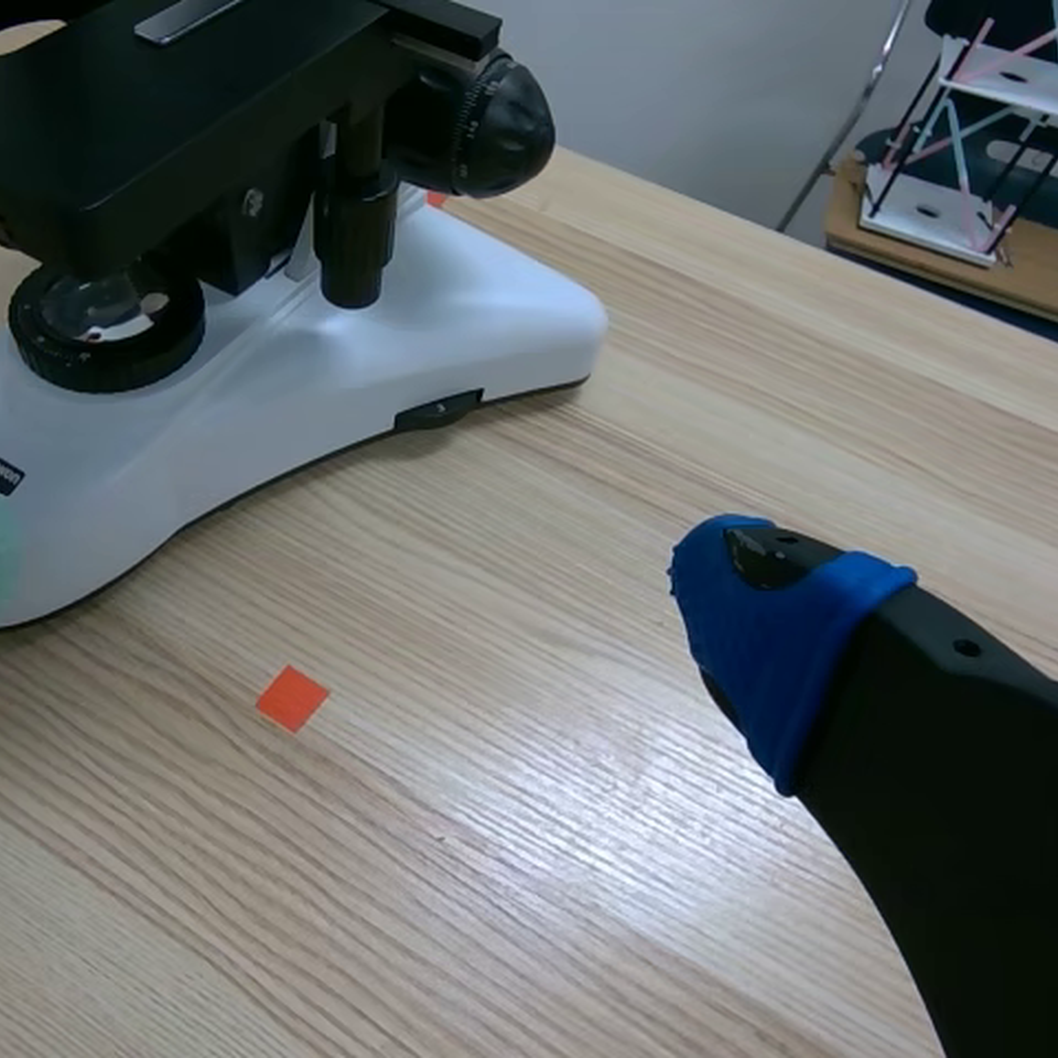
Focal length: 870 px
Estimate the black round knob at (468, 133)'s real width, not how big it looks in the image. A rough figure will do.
In reality, the black round knob at (468, 133) is 2in wide.
